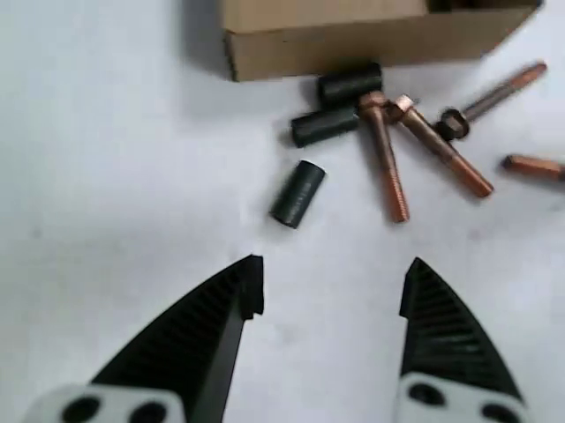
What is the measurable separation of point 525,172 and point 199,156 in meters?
0.182

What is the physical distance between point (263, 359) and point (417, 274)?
0.384ft

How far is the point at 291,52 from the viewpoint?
0.209 metres

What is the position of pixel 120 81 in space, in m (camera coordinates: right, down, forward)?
(-0.095, -0.076, 0.235)

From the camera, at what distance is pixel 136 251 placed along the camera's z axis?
217 mm

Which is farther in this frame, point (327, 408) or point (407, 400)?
point (327, 408)

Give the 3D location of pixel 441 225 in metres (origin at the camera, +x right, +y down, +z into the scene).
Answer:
(0.088, 0.008, 0.221)

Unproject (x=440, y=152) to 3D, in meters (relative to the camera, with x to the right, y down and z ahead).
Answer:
(0.088, -0.033, 0.224)

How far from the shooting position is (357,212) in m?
0.221

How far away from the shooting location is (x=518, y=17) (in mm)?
200

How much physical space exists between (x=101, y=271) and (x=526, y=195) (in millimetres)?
238

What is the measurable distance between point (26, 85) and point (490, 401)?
0.271 meters

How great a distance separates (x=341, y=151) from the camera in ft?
0.744

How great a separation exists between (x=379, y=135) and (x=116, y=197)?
150 millimetres

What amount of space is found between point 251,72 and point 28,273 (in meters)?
0.163

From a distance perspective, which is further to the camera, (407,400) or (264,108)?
(264,108)

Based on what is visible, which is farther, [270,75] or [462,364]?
[270,75]

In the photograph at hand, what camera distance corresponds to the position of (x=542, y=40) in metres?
0.243

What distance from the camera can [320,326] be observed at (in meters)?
0.210

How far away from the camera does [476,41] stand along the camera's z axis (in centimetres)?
22.1

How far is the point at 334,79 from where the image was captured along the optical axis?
21.7cm
